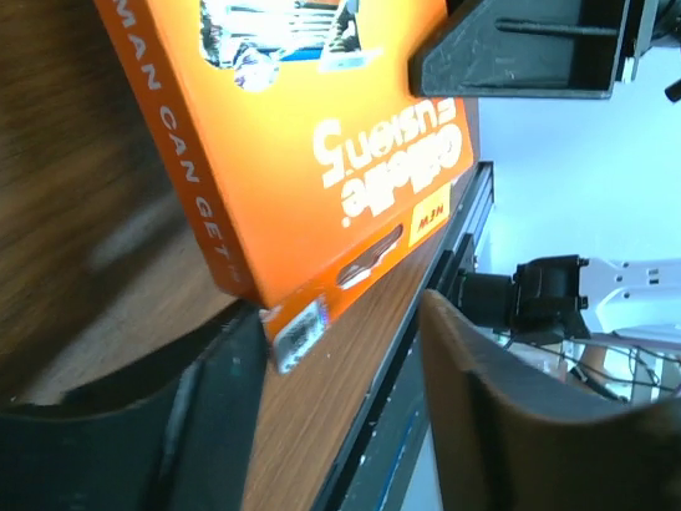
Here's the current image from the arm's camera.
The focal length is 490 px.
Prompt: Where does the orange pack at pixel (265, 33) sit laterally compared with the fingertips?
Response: 0.016 meters left

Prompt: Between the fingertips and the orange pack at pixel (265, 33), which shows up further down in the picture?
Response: the fingertips

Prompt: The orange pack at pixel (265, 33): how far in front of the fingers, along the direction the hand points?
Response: ~0.024 meters

